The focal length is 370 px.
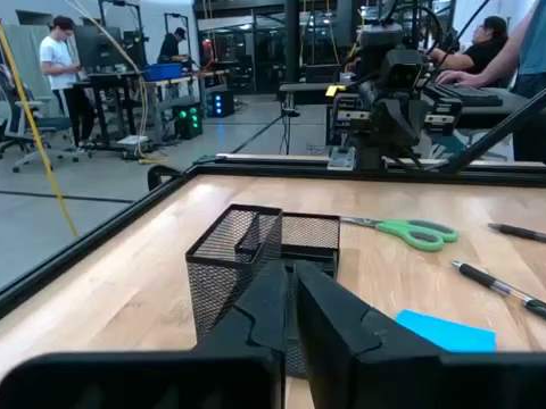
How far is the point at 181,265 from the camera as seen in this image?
0.44m

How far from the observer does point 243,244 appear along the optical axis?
350mm

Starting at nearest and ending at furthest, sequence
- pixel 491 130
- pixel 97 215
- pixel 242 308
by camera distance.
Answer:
pixel 242 308
pixel 491 130
pixel 97 215

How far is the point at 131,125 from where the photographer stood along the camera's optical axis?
4.34 m

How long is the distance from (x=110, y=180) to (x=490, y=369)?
3713mm

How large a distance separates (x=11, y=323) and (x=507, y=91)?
4.593 ft

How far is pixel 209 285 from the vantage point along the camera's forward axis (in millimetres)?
273

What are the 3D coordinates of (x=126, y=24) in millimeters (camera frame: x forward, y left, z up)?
(4498, 1823, 2247)

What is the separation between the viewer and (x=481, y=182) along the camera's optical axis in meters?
0.67

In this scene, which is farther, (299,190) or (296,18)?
(296,18)

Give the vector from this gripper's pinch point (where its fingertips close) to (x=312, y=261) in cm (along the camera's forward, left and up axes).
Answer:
(32.0, -4.0, -4.6)

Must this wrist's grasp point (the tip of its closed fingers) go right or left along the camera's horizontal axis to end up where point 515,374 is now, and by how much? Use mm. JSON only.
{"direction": "right", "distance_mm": 20}

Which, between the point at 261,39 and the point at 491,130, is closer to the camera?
the point at 491,130

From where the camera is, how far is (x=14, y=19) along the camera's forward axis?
4236 mm

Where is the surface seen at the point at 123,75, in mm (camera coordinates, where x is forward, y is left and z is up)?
(3906, 1619, 1396)

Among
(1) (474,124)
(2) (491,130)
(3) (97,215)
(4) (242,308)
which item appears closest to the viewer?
(4) (242,308)

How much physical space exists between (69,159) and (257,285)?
4.68 metres

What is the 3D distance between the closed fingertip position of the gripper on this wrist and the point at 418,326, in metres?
0.26

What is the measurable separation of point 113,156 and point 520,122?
423.4 centimetres

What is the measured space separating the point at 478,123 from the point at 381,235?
2.549 feet

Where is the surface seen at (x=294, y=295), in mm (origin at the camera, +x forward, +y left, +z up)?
(99, -6, -25)

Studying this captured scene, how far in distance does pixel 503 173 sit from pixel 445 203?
0.17 m

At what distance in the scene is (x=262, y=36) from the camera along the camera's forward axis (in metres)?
4.90

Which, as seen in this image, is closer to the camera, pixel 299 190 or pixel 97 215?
pixel 299 190

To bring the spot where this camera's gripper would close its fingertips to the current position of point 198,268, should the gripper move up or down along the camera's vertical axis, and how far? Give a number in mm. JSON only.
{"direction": "down", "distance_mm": 27}

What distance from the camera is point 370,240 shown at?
1.603 feet

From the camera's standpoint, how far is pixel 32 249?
2.20 meters
